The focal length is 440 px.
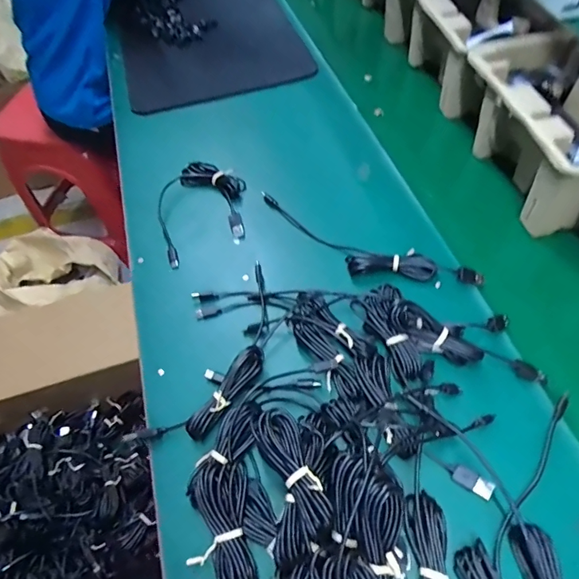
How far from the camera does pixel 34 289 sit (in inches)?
45.78

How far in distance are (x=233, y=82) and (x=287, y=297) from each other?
60.8cm

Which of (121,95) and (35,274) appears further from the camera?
(35,274)

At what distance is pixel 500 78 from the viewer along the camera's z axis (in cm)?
51.1

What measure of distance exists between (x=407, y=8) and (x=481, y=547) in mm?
701

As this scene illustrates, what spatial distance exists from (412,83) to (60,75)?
0.75 metres

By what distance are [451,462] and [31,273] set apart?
123.4 cm

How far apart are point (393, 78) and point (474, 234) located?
0.35m

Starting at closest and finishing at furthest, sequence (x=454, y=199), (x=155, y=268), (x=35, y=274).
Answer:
(x=155, y=268)
(x=454, y=199)
(x=35, y=274)

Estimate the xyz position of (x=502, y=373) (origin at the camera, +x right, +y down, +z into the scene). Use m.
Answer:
(0.191, 0.075, 0.397)

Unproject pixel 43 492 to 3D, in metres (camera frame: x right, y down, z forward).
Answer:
(-0.378, 0.311, 0.682)

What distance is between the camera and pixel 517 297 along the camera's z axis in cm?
52.4

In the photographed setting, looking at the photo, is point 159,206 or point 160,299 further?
point 159,206

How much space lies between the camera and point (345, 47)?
927mm

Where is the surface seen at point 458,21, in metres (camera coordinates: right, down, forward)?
(0.218, -0.346, 0.572)

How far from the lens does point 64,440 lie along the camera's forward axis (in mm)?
732

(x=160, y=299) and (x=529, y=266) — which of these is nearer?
(x=160, y=299)

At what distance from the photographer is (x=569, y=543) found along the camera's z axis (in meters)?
0.32

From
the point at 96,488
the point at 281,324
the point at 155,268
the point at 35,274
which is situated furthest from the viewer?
the point at 35,274

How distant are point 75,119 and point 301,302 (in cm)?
79.8

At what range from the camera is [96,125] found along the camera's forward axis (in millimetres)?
1015

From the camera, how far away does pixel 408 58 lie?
0.71m

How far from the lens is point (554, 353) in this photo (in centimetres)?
48.5
